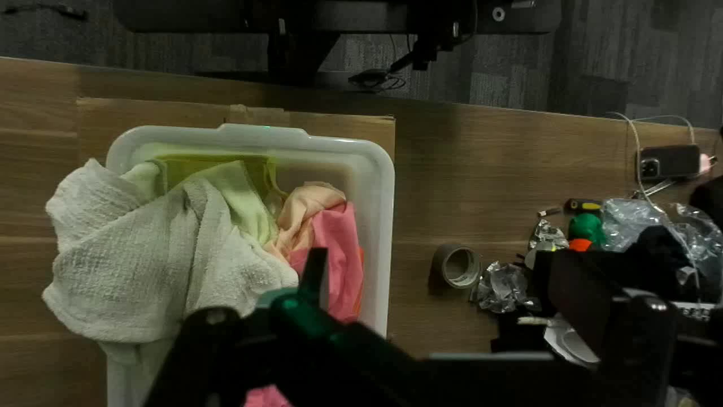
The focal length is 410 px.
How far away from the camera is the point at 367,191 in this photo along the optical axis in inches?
18.45

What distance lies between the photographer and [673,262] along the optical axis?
0.815 m

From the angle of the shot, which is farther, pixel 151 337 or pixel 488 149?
pixel 488 149

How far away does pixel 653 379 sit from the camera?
0.081 meters

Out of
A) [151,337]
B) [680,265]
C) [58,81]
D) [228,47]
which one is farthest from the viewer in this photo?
[228,47]

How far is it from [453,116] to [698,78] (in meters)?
1.814

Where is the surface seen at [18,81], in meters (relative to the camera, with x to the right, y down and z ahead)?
(-0.534, -0.193, 0.644)

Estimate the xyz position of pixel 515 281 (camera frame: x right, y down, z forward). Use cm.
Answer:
(32.7, 16.4, 88.9)

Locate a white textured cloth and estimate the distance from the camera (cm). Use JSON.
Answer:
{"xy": [130, 259], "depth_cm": 35.2}

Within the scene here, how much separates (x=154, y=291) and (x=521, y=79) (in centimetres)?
166.2

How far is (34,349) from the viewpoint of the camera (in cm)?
69.1

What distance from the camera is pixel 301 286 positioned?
13.0cm

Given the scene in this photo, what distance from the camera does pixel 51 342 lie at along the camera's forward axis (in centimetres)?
69.6

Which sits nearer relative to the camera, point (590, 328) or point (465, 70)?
point (590, 328)

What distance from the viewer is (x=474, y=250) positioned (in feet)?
2.865

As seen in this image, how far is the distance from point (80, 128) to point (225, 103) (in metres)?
0.298

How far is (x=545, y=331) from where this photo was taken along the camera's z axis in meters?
0.893

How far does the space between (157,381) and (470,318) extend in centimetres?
86.9
